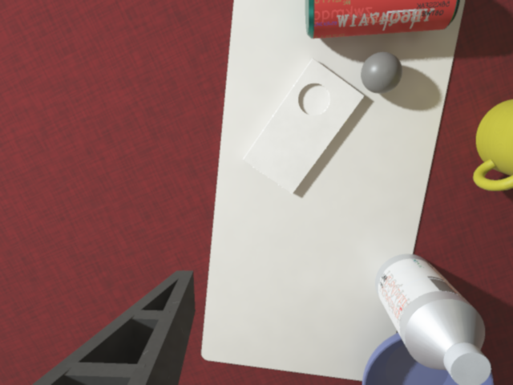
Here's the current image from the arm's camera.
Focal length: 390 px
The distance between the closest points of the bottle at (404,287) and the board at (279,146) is 13.5cm.
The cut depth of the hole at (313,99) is 0.4cm.
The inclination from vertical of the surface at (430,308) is 34 degrees.
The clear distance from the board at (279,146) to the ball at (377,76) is 0.8cm.
